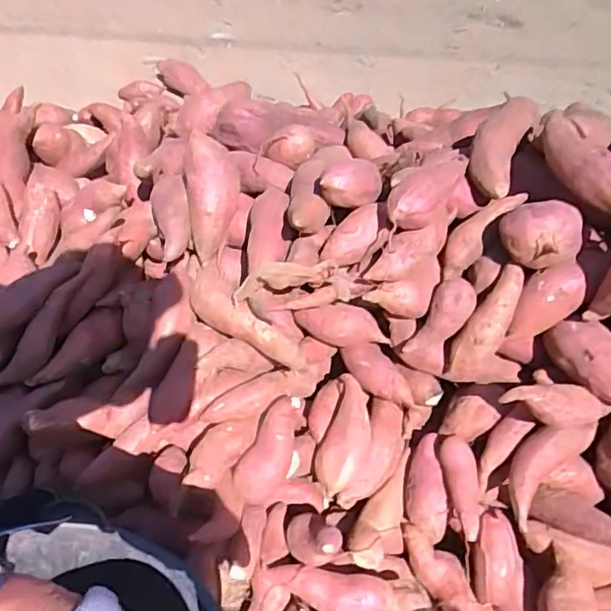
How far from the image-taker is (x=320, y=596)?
592mm

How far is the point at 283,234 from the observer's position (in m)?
0.680

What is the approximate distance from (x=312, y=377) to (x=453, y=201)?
279mm

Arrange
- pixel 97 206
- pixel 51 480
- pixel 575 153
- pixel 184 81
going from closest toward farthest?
1. pixel 575 153
2. pixel 51 480
3. pixel 97 206
4. pixel 184 81

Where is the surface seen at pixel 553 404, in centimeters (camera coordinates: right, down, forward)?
(24.6, 9.9, 57.3)

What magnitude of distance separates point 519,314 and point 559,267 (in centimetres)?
6.4

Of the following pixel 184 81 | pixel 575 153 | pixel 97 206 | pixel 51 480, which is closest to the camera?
pixel 575 153

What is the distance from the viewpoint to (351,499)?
65.5cm

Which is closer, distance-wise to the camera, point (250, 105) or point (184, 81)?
point (250, 105)

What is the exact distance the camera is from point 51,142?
1.001 metres

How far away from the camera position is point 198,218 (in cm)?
71.1

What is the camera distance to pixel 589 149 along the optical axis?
0.582 metres

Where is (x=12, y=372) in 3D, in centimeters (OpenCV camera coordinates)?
(-37.1, 8.5, 73.3)

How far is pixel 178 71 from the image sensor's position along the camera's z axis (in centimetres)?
146.1

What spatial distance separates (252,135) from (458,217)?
34.4cm

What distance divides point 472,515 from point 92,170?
82.8 cm

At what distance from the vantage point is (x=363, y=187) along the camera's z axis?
0.654m

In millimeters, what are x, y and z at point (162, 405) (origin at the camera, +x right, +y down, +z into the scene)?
(-163, 114, 657)

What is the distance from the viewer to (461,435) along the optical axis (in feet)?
2.146

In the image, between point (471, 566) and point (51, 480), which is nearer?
point (471, 566)

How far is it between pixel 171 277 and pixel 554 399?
18.24 inches

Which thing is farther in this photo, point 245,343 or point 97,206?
point 97,206

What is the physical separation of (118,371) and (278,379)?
0.724 ft
